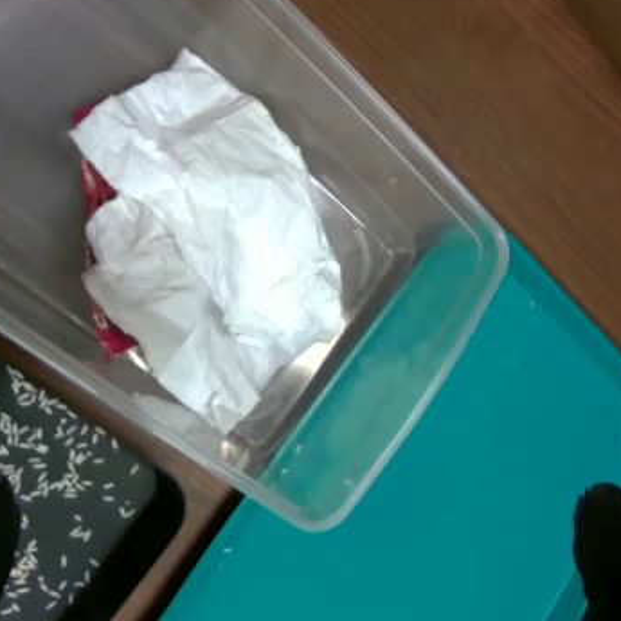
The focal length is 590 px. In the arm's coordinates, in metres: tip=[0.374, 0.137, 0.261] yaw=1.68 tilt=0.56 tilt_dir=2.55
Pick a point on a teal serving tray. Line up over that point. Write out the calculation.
Teal serving tray: at (546, 422)
Spot straight below the gripper: (138, 348)
Error right in the picture ≈ 0.316 m
Error up in the picture ≈ -0.075 m
Picture right, in the arm's axes = (cos(yaw), sin(yaw)) = (cos(1.68), sin(1.68)) = (-0.109, 0.994)
Picture up, in the arm's axes = (-sin(yaw), cos(yaw)) = (-0.994, -0.109)
Move = error right * picture right + error up * picture up = 0.316 * (-0.109, 0.994) + (-0.075) * (-0.994, -0.109) = (0.040, 0.322) m
Target = tip + move = (0.374, 0.137) + (0.040, 0.322) = (0.414, 0.459) m
Length of the move = sqrt(0.040^2 + 0.322^2) = 0.324 m
Lined up to begin with (within 0.02 m)? 0.324 >= 0.02, so no
